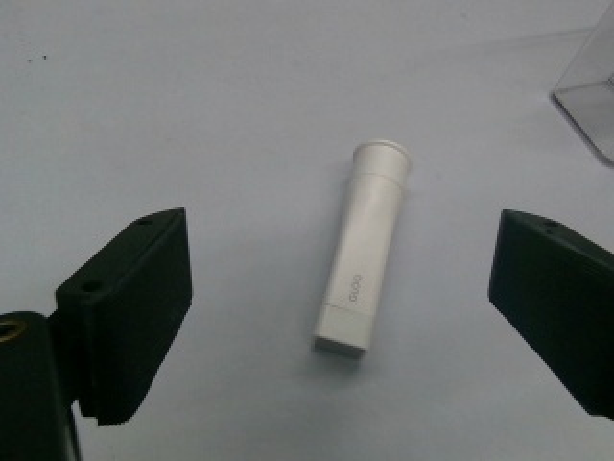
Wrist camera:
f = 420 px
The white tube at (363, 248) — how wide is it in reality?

2.0 cm

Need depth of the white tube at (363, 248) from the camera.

15.6 cm

